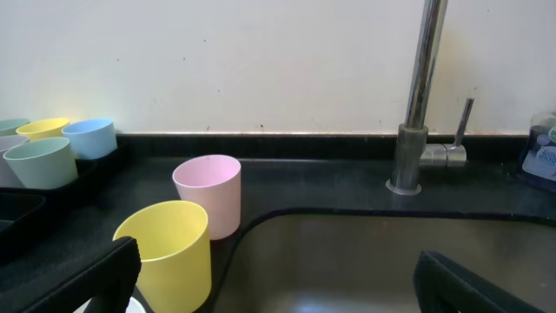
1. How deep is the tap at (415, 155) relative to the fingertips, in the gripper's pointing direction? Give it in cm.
27.1 centimeters
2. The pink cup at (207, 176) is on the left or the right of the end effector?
Left
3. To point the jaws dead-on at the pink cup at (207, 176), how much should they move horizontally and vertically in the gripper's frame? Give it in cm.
Left by 9.0 centimeters, then down by 10.8 centimeters
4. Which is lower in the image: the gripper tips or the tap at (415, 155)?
The gripper tips
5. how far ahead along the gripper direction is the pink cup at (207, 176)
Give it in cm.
22.5 centimeters
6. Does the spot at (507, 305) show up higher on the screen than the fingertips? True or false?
False
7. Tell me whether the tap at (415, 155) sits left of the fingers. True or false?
False
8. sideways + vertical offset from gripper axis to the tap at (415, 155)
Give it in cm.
Right by 18.1 centimeters, then down by 9.9 centimeters
